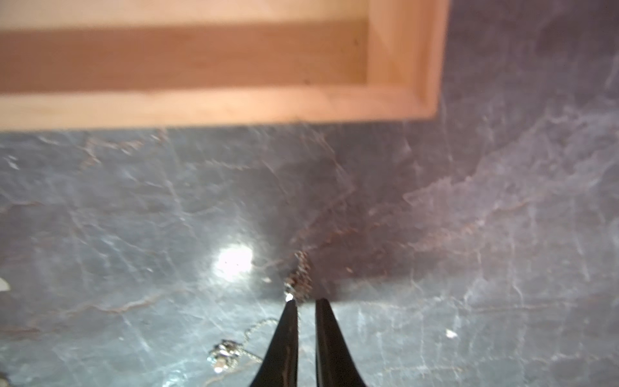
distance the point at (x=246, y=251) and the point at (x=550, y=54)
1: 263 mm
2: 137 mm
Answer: 2
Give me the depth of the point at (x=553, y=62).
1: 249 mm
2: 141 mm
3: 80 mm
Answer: 3
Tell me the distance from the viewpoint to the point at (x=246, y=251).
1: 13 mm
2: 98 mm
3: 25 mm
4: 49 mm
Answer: 2
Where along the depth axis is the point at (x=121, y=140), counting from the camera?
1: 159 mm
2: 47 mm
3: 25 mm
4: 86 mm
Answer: 4
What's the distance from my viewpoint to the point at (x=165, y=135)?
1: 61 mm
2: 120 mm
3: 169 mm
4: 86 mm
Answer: 4
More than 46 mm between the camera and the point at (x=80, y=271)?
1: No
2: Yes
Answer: 2
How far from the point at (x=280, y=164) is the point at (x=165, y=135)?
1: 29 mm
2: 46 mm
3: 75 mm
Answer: 2
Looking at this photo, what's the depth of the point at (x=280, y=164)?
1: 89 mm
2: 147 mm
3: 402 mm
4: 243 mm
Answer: 1
